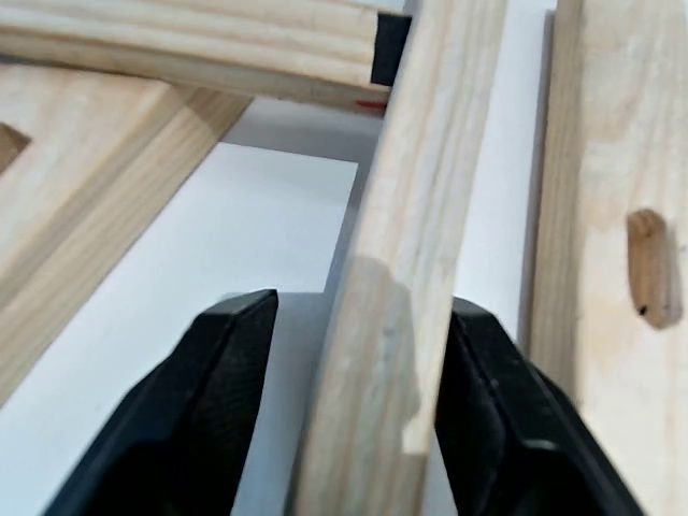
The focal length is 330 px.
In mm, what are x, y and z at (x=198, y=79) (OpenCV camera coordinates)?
(-41, -57, 93)

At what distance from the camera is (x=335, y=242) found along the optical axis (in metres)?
0.109

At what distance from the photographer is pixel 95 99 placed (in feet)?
0.298

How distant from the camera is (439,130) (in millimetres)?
79

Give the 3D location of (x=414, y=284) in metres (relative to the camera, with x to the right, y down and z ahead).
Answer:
(0.015, 0.001, 0.069)

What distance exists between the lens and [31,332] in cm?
8.9

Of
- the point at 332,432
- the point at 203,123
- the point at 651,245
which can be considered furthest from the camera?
the point at 203,123

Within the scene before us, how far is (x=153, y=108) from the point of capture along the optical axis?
3.60 inches

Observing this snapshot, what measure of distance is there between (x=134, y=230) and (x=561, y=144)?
13.6 centimetres

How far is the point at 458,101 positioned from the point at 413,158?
0.065 feet

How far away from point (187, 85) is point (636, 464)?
0.146 m

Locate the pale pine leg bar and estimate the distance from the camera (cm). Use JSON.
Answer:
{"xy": [419, 194], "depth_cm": 7.5}

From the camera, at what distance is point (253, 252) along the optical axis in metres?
0.107

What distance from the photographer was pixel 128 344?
96mm

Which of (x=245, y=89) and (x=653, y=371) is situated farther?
(x=245, y=89)

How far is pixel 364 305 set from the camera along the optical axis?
67 mm

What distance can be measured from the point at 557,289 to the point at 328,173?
3.13 inches

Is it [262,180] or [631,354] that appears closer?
[631,354]
